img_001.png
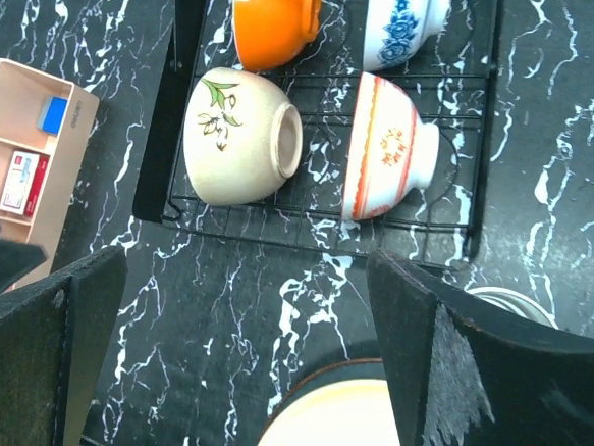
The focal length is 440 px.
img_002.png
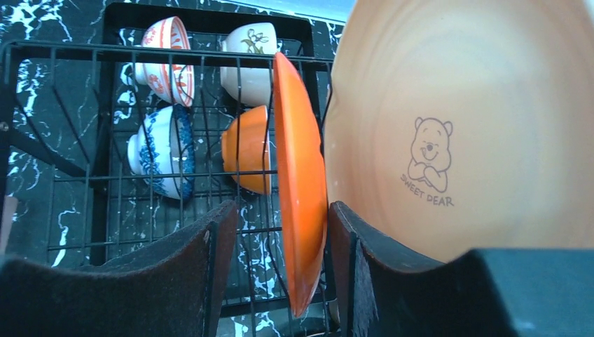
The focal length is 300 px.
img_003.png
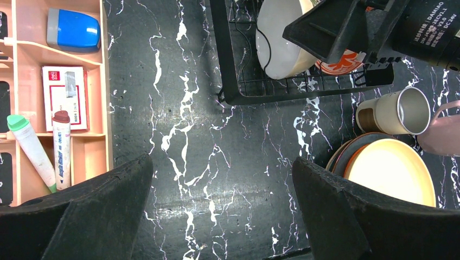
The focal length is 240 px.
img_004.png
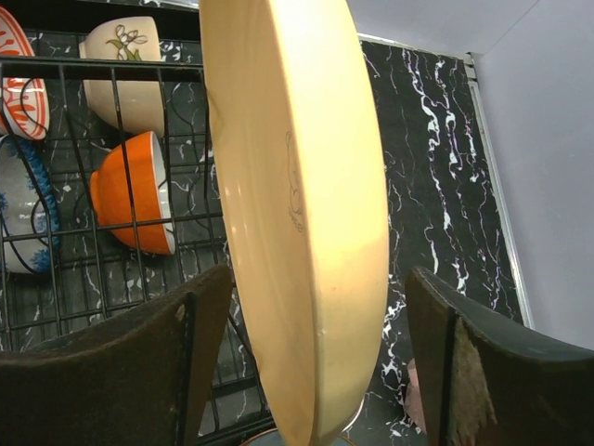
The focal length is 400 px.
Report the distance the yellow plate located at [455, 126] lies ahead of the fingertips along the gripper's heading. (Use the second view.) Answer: 2.3 centimeters
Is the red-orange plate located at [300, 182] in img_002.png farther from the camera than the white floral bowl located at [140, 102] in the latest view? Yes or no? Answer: no
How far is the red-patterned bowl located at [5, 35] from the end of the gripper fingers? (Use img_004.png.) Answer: 42.7 centimeters
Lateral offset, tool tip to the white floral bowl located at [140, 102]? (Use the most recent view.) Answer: 17.1 centimeters left
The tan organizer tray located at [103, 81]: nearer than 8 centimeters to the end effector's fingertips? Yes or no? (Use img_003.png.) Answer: no
